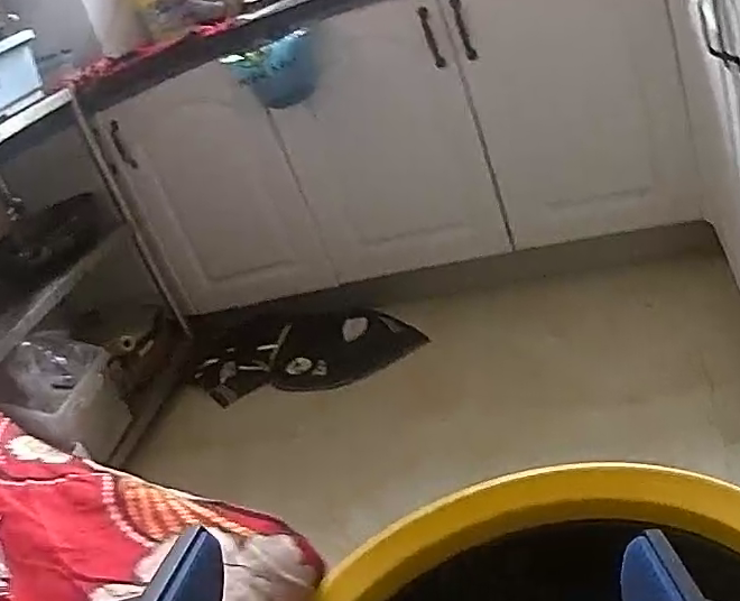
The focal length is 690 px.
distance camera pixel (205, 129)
Around 1455 millimeters.
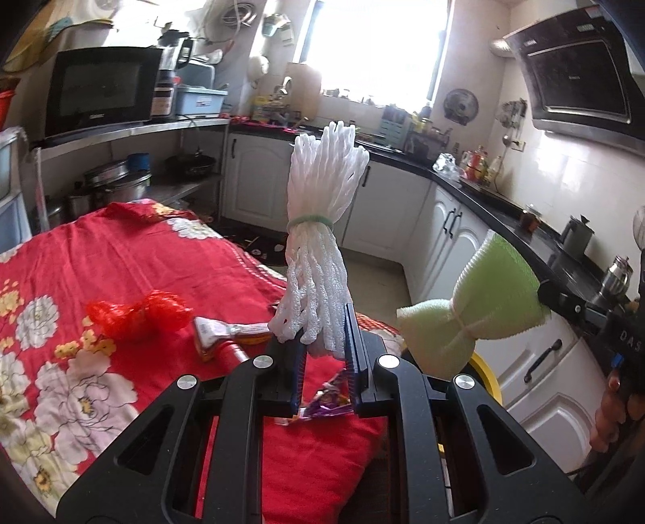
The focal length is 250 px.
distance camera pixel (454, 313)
Around 186 millimeters.
